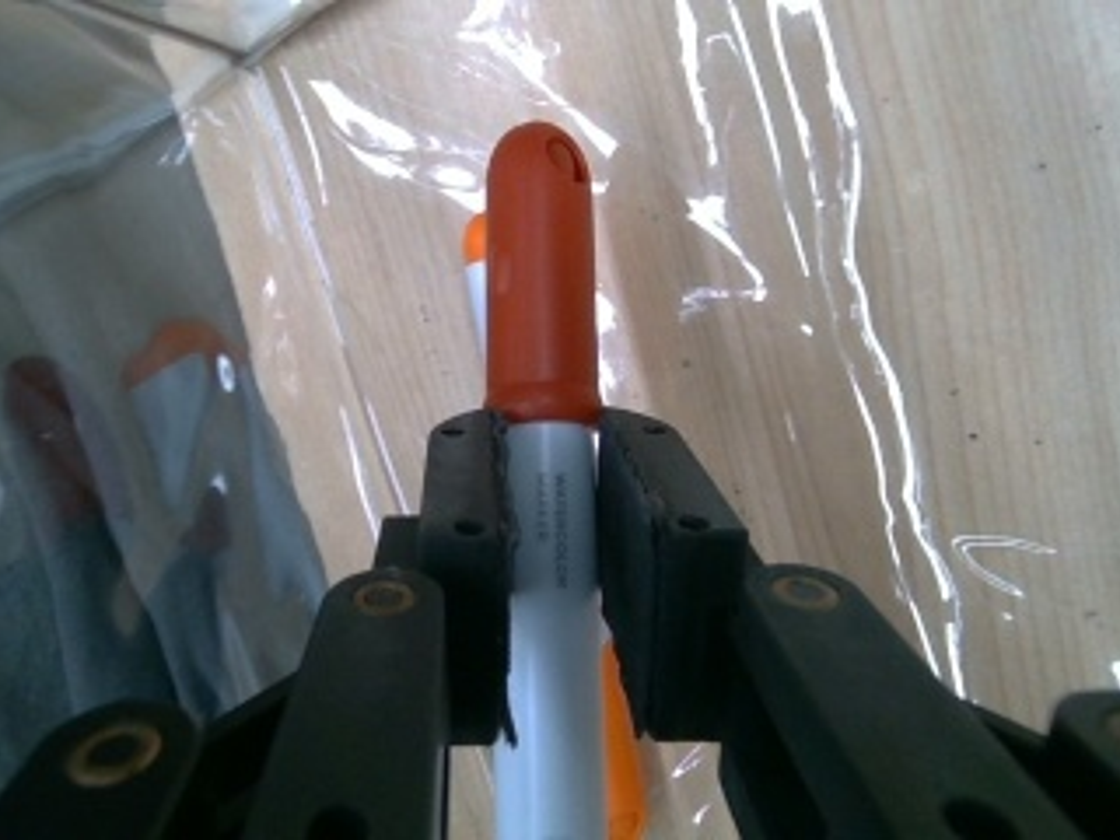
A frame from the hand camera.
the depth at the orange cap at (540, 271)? 11.9cm
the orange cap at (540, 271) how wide 1.7cm
